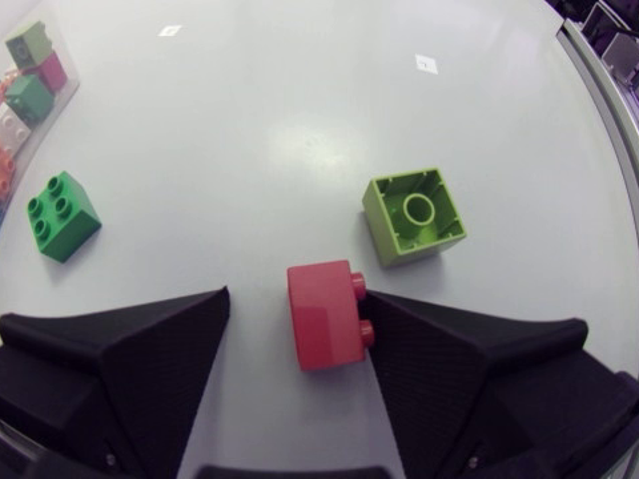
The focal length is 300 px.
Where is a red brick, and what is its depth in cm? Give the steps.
Position in the image: (325, 313)
Opposite edges: (292, 320), (358, 310)
Size in the image = √((358 - 292)² + (320 - 310)²) = 67 px
Real size ≈ 1.9 cm
Distance from the camera = focal length · real size / size in the image = 300 · 1.9 / 67 = 8.5 cm
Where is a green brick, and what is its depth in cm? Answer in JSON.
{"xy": [64, 217], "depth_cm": 10.9}
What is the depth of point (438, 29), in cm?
19.8
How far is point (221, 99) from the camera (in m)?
0.159
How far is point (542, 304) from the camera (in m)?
0.111
